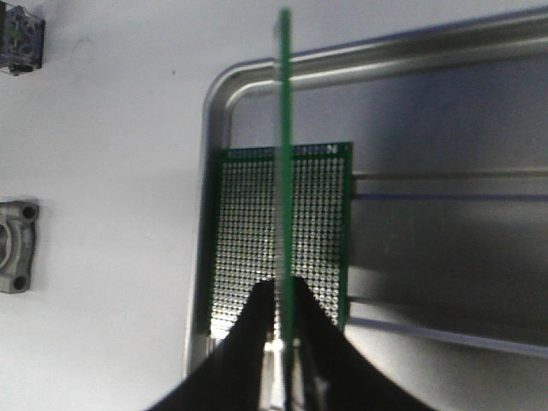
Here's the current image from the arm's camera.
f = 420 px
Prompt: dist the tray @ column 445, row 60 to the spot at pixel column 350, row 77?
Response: 1.2 inches

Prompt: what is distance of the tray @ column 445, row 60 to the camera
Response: 5.4 inches

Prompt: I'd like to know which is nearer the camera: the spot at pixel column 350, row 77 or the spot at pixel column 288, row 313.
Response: The spot at pixel column 288, row 313

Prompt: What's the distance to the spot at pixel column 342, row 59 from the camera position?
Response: 5.9 inches

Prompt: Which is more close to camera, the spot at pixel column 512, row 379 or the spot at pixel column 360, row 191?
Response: The spot at pixel column 512, row 379

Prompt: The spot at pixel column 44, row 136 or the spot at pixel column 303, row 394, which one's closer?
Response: The spot at pixel column 303, row 394

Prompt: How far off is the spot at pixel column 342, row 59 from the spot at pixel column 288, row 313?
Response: 3.8 inches

